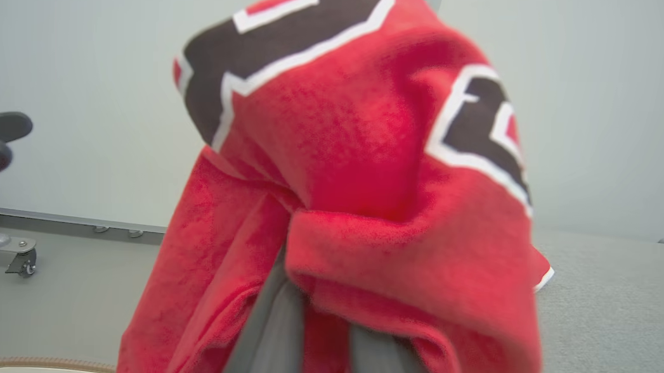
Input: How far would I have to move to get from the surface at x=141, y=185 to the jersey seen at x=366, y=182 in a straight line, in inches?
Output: ~31.8 inches.
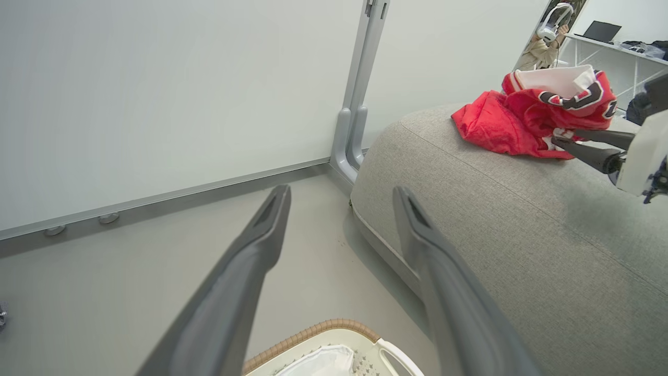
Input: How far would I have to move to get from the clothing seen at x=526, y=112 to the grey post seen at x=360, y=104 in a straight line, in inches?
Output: ~17.9 inches.
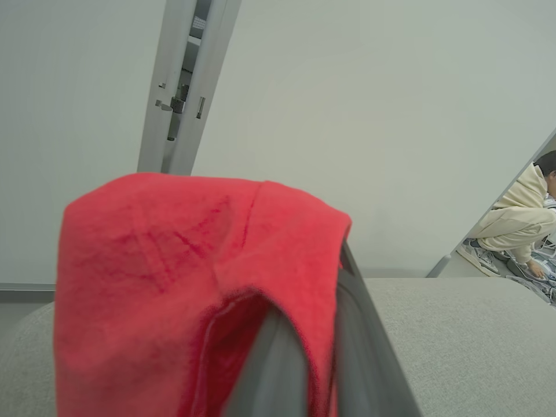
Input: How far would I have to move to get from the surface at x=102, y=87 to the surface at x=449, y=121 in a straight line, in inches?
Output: ~27.1 inches.
